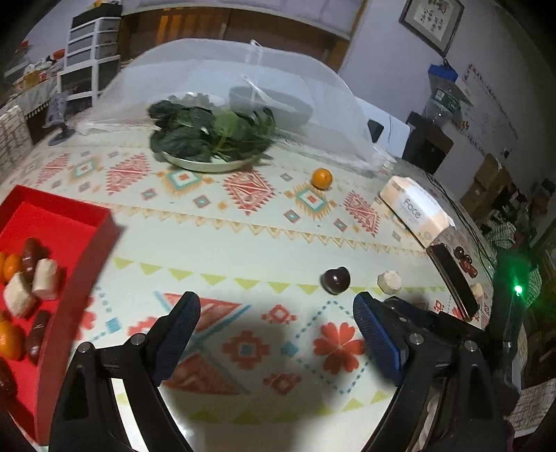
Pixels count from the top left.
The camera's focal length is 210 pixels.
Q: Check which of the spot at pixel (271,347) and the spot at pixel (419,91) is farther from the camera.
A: the spot at pixel (419,91)
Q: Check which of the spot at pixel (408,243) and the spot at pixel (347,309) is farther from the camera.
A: the spot at pixel (408,243)
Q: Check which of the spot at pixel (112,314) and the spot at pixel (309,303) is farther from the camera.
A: the spot at pixel (309,303)
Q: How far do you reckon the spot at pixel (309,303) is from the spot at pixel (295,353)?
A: 0.052 metres
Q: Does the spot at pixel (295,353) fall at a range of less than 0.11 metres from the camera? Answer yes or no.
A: no
